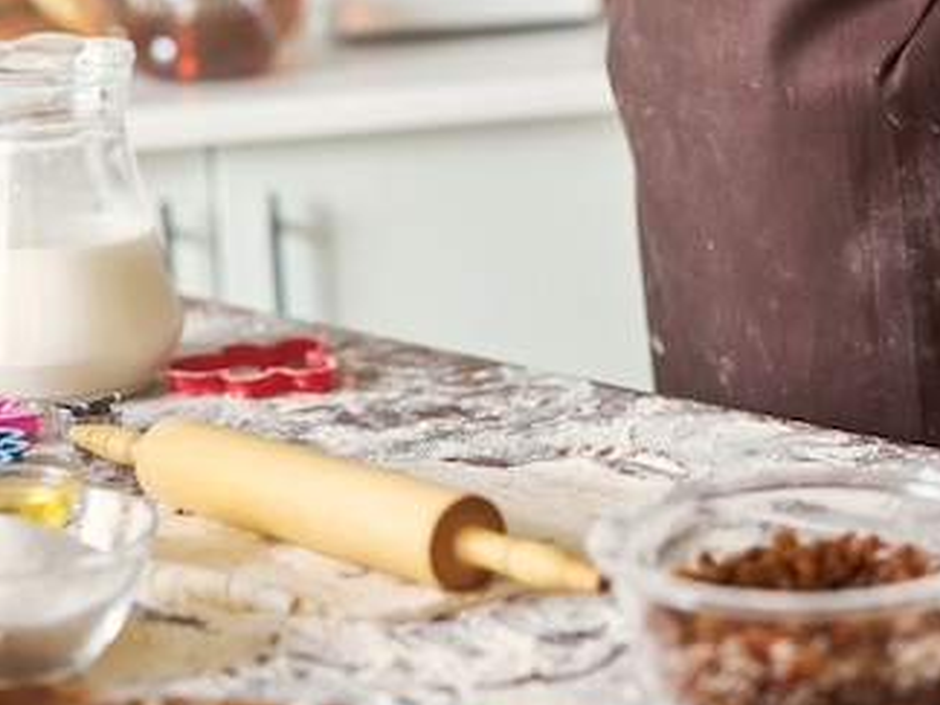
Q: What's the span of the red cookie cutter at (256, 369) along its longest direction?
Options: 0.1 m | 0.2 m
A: 0.1 m
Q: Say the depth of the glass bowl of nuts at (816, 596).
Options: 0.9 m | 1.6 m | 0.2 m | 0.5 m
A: 1.6 m
